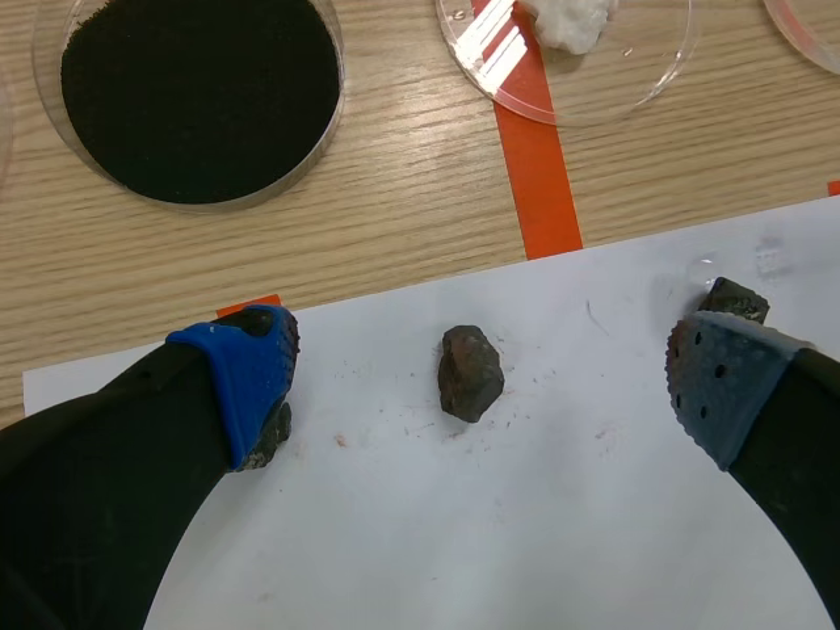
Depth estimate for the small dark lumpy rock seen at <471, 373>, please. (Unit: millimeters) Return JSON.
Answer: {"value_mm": 150}
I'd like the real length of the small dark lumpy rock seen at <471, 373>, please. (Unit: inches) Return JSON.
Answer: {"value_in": 1.2}
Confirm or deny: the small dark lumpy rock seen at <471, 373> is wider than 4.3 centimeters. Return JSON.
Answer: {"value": false}
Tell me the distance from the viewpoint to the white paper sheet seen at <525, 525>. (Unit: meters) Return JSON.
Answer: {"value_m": 0.172}
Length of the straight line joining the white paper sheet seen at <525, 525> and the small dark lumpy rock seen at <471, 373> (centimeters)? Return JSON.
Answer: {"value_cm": 6.1}
